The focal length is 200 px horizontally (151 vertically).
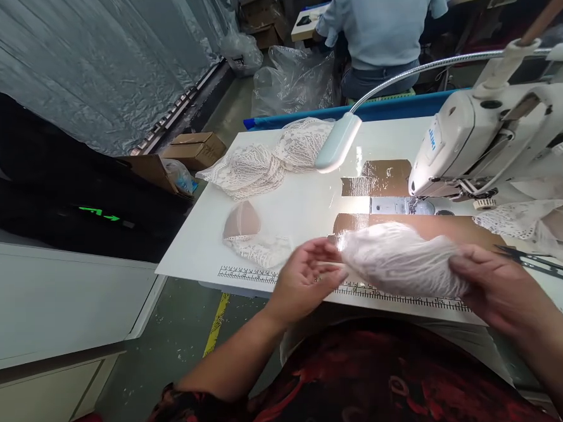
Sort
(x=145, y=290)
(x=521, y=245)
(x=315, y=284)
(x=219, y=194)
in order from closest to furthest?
1. (x=315, y=284)
2. (x=521, y=245)
3. (x=219, y=194)
4. (x=145, y=290)

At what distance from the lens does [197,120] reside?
2.106 m

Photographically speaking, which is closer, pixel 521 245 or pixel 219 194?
pixel 521 245

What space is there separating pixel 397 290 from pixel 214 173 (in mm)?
439

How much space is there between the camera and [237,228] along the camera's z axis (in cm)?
37.9

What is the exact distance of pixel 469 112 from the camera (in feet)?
0.463

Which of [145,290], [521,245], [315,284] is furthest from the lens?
[145,290]

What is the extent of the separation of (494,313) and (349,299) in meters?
0.152

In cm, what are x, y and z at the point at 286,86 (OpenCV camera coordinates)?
(3.4, -95.4, 118.0)

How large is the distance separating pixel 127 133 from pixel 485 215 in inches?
81.05

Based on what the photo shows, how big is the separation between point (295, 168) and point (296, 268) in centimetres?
30.0

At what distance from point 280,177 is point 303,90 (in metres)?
1.119

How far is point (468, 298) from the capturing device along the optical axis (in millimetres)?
192

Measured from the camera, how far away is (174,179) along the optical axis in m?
1.502

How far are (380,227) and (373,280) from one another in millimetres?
84

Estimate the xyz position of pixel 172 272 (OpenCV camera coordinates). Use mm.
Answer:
(-202, 153, 383)

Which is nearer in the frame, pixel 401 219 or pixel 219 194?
pixel 401 219

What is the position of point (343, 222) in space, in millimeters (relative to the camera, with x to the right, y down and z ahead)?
(113, 28, 343)

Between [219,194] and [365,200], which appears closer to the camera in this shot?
[365,200]

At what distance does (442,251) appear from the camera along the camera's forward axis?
7.05 inches

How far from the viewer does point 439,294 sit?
18.4cm

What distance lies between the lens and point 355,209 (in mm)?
351

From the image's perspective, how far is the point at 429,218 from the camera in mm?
306
